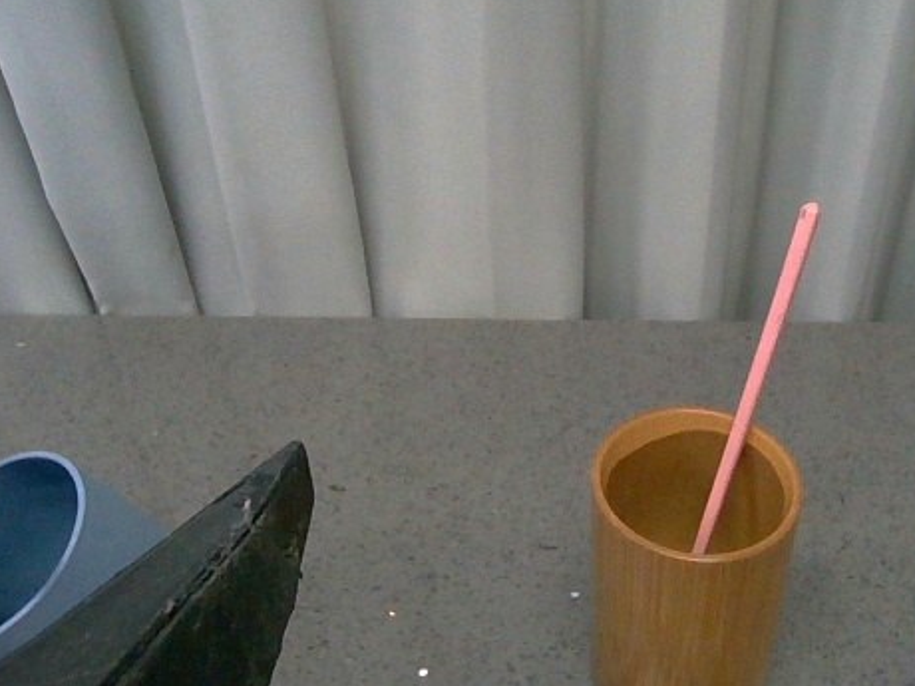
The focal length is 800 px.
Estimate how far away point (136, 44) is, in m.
0.56
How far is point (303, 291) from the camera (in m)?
0.63
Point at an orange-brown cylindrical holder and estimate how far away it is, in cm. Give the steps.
Position in the image: (685, 623)
Endpoints: (595, 579), (784, 579)
Size in pixels = 784 − 595 = 189 px
Real size ≈ 7.1 cm
Distance = focal length × real size / size in pixels = 800 × 7.1 / 189 = 30.1 cm
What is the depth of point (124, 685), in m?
0.06
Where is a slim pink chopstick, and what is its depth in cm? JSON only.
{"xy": [808, 215], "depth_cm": 27.5}
